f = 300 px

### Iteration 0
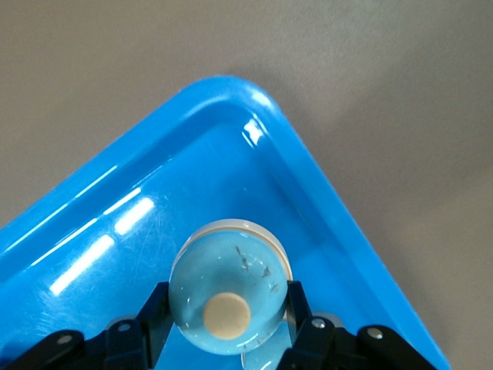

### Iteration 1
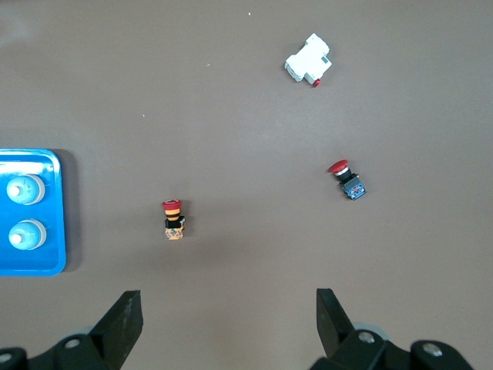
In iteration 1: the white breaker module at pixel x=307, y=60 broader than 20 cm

No

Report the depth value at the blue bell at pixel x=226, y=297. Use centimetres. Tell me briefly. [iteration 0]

Approximately 12.4 cm.

